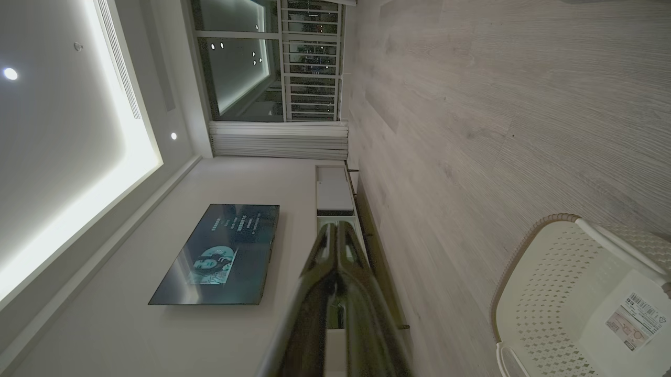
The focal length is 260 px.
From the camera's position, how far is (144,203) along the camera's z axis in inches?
104.47

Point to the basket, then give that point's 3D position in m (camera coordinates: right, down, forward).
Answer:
[551, 293], at (0.399, 0.195, 0.470)

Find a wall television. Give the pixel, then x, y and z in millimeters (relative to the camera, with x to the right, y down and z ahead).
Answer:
(219, 253), at (-829, 477, 1884)

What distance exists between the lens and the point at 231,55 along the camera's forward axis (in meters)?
4.01

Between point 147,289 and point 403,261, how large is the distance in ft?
5.48

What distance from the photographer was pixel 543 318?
480mm

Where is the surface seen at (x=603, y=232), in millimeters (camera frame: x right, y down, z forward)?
(341, 57, 319)

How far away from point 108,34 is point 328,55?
2.65 metres

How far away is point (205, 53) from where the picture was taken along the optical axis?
4.00 meters

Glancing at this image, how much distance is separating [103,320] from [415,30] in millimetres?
2399

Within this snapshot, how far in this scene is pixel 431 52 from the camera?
113.5 centimetres

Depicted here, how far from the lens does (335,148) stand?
3697 millimetres

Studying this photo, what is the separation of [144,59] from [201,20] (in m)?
1.20

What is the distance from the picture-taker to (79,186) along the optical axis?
2.24m

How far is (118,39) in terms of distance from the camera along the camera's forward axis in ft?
8.84

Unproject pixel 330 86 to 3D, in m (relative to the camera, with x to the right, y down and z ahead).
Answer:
(-0.063, -1.569, 4.020)

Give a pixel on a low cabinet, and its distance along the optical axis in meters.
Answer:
(333, 193), 2.378 meters

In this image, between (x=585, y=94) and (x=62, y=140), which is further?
(x=62, y=140)

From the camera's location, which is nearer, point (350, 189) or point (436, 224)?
point (436, 224)
